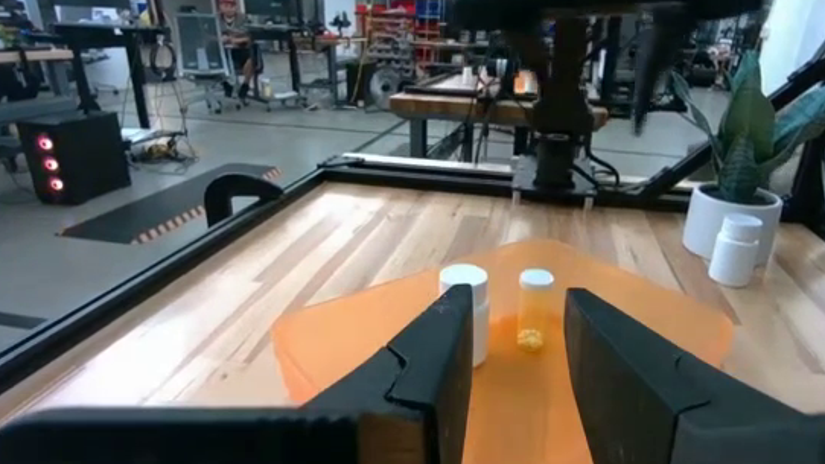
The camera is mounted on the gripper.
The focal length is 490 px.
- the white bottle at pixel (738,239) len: 76 millimetres
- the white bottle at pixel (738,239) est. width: 43 millimetres
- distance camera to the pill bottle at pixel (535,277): 392 millimetres
